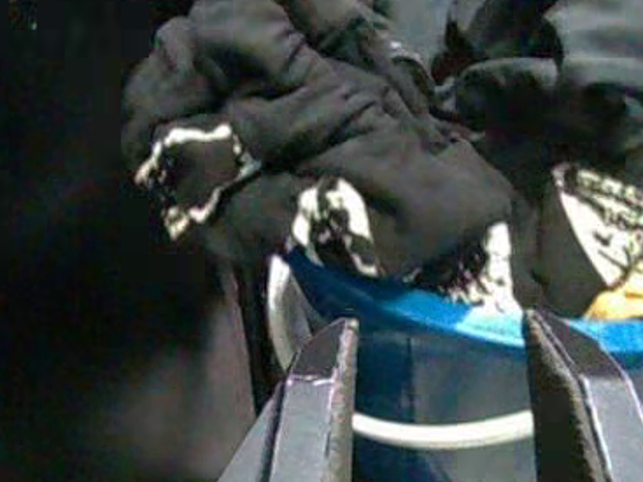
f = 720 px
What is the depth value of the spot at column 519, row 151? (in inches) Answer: 11.9
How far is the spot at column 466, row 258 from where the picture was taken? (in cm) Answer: 27.9
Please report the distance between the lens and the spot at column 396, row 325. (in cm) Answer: 25.1
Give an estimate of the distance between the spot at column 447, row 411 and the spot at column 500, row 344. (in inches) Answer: 2.5
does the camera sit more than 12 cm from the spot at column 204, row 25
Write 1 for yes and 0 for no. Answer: 1
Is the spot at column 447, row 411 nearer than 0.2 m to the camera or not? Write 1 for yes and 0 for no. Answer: 0
